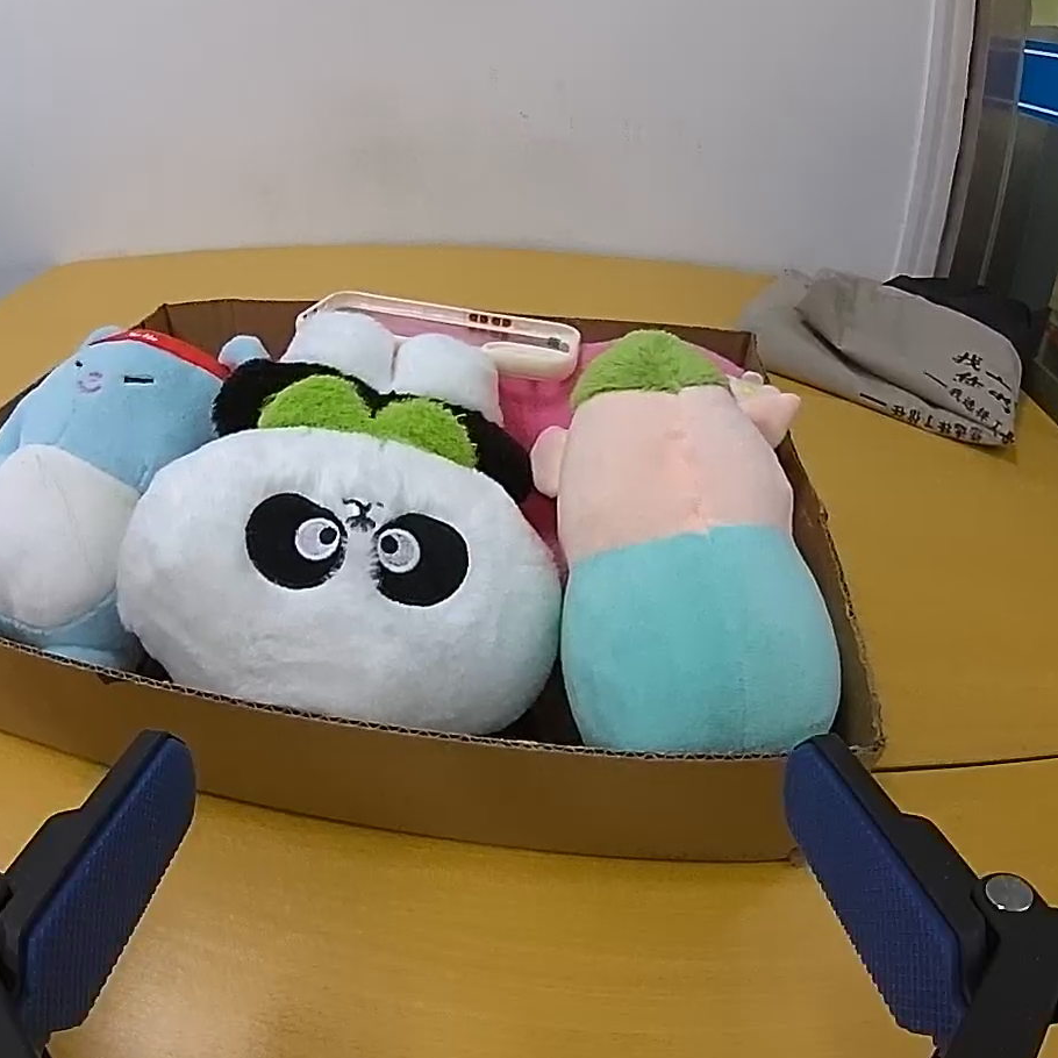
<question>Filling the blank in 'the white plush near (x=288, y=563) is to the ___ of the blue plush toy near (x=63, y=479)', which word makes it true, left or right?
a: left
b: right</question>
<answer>b: right</answer>
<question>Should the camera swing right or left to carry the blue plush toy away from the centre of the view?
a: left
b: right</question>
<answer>b: right</answer>
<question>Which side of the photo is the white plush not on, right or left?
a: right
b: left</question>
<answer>a: right</answer>
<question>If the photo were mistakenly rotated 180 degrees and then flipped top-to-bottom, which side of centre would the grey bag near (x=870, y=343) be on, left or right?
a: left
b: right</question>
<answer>a: left</answer>
